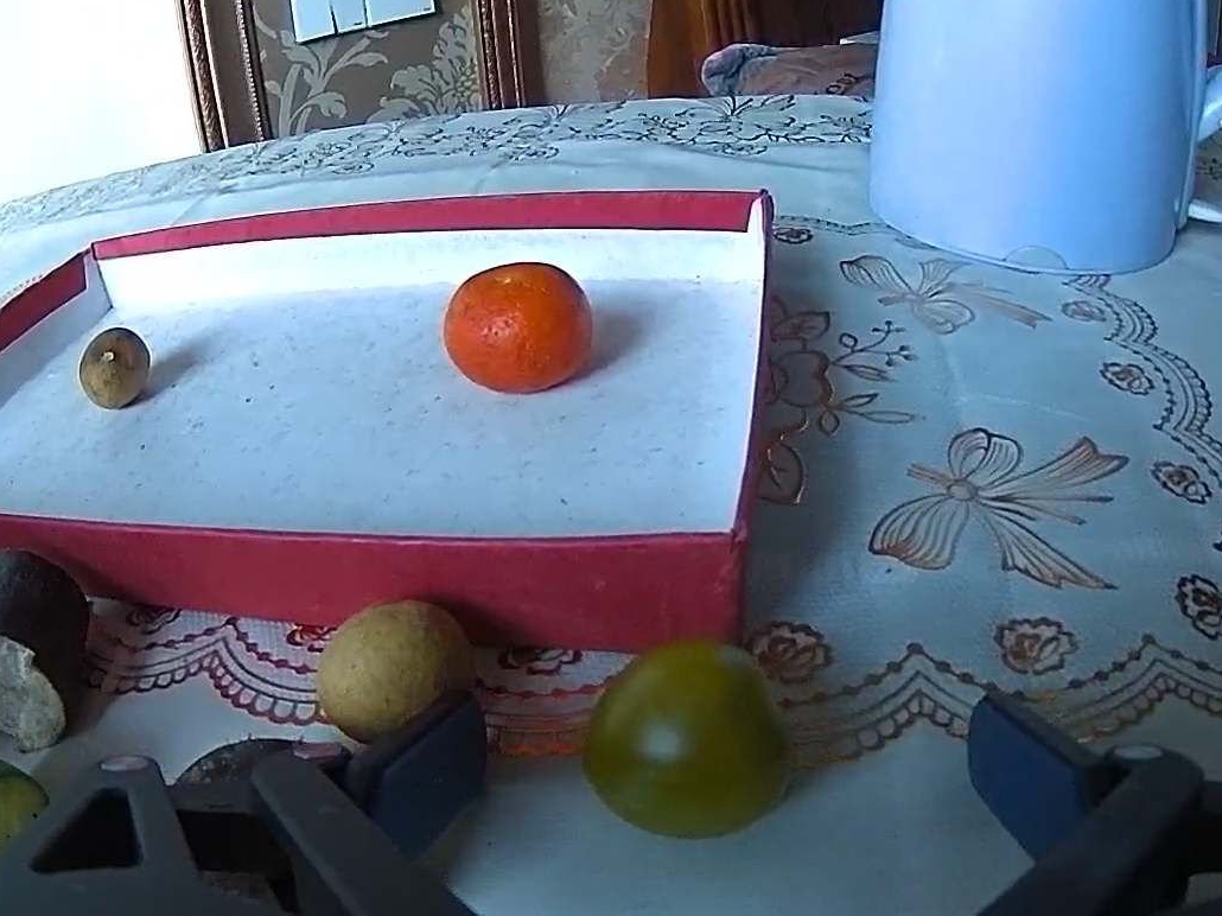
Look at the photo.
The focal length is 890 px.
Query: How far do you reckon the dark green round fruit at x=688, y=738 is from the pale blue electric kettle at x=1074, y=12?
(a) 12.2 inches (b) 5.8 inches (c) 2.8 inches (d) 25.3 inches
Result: a
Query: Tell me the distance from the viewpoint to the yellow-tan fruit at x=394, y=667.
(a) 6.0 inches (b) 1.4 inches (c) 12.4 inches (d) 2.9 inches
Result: a
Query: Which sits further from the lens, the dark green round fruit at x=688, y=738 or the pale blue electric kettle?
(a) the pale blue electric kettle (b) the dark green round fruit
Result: a
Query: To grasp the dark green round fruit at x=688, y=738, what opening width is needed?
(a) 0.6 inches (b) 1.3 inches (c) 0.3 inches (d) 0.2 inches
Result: b
